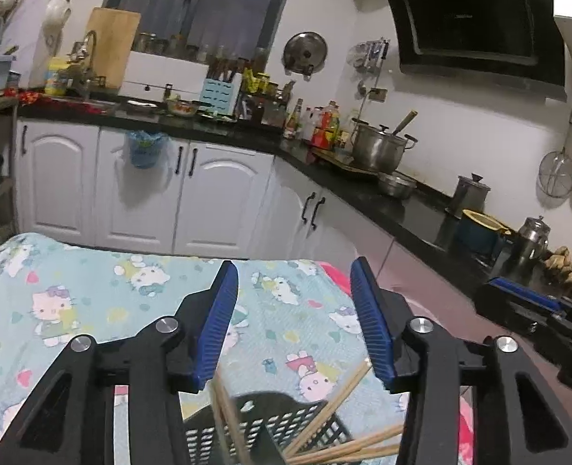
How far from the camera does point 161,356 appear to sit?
0.224 ft

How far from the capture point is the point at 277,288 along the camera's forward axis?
0.62m

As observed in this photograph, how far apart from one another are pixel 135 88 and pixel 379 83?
144.7 centimetres

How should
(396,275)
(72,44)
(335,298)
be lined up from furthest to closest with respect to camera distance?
(72,44) → (396,275) → (335,298)

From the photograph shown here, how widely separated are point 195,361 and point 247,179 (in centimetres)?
135.7

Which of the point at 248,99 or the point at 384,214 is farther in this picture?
the point at 248,99

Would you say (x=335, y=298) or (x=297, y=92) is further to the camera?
(x=297, y=92)

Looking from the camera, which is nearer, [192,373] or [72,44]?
[192,373]

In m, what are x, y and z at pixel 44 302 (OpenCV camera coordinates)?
(-0.392, 0.128, 0.361)

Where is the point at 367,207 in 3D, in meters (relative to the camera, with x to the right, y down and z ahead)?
(0.228, -0.067, 0.814)

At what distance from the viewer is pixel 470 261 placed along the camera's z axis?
57.9cm

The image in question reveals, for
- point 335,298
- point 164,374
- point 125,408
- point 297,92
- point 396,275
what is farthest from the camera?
point 297,92

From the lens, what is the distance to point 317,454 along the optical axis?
0.749 ft

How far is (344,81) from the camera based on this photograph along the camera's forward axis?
180.1 centimetres

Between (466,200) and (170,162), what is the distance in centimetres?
120.4

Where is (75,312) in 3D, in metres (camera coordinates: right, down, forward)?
(-0.333, 0.139, 0.378)

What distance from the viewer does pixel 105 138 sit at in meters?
1.05

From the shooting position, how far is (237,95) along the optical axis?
167.6cm

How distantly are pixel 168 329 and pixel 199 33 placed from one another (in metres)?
1.97

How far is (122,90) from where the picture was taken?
1.41 m

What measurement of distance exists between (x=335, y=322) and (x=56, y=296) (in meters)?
0.51

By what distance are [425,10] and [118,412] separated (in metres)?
1.59

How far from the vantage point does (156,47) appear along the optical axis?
1.40 m
